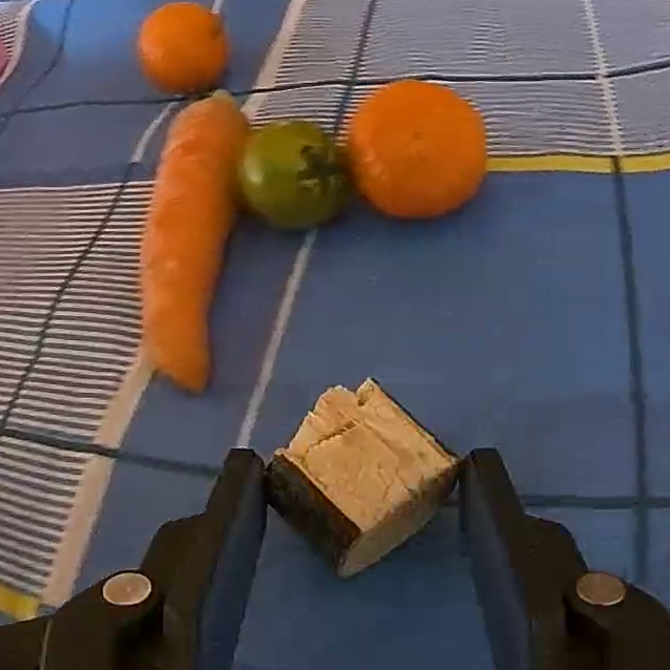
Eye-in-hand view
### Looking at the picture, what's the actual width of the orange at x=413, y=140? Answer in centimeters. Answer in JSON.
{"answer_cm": 3.9}

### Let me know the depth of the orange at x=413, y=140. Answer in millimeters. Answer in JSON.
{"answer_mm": 169}

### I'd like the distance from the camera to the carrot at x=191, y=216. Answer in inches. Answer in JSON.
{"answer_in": 7.1}

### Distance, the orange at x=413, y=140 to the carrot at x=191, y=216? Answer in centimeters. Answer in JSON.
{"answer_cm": 6.6}

